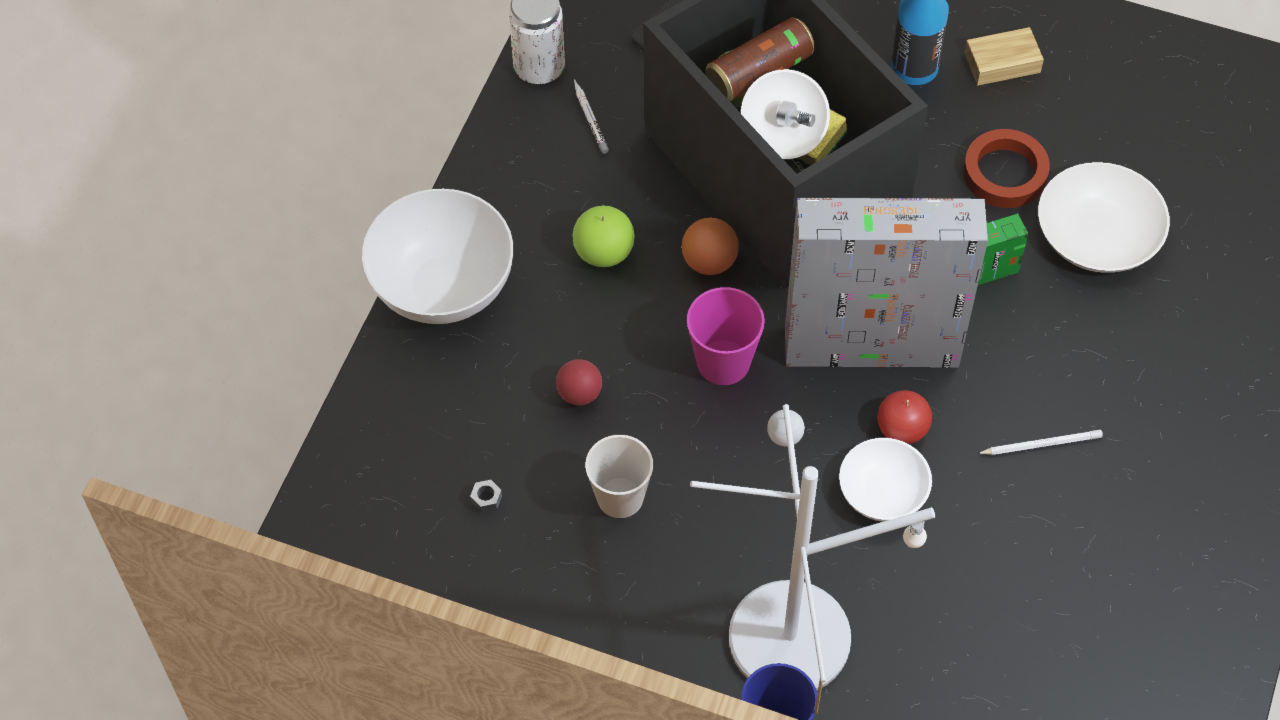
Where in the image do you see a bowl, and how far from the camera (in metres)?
(438, 255), 2.861 metres

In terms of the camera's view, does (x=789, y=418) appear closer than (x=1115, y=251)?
Yes

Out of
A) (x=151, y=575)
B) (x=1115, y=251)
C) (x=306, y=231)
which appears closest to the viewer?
(x=151, y=575)

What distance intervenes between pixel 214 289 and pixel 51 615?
607 mm

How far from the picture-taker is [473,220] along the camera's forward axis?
9.340 feet

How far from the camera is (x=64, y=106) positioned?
3.898m

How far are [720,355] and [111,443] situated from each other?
1.282 m

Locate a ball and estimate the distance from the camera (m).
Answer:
[710,246], 2.794 m

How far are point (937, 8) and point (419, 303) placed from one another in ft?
2.469

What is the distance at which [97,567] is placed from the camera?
345.7 cm

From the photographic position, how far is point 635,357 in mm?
2790

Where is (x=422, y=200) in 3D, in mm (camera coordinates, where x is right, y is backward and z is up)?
(-270, -2836, 198)

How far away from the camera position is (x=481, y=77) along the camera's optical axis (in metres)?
3.925

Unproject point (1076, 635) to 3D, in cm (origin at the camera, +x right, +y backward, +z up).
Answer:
(49.8, -260.0, -31.4)

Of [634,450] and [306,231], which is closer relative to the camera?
[634,450]

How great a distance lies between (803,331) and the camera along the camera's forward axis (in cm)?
271.0

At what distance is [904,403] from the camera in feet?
8.816

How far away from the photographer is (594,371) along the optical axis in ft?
8.941

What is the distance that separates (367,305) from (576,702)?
1630mm
